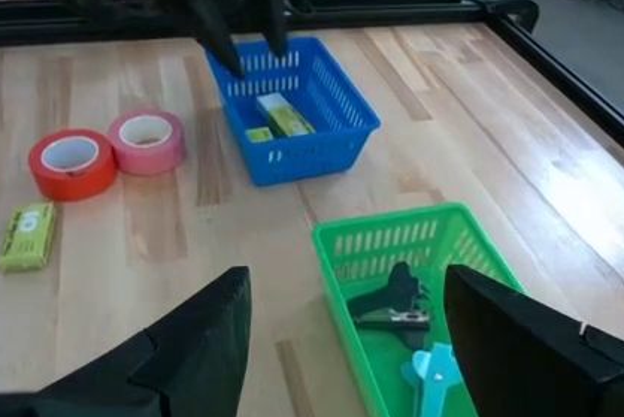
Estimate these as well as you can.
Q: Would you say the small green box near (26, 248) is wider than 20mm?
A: yes
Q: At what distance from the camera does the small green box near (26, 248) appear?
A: around 328mm
